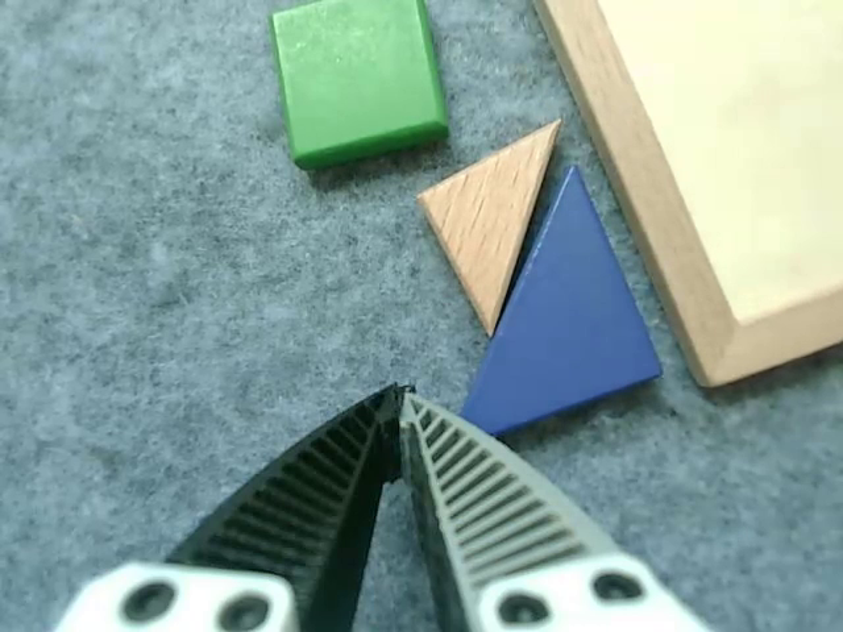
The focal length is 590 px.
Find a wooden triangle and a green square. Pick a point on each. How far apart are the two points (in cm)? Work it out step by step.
Wooden triangle: at (478, 210), depth ≈ 12.4 cm
Green square: at (361, 88), depth ≈ 12.9 cm
Difference in the image plane ≈ 3.7 cm
Depth difference = 12.9 - 12.4 = 0.5 cm
Straight-line distance = √(difference in the image plane² + depth difference²) = √(3.7² + 0.5²) = 3.7 cm
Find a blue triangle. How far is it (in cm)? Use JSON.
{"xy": [569, 345], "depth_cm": 12.0}
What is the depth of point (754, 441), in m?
0.123
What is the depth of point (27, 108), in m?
0.147
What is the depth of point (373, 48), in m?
0.129
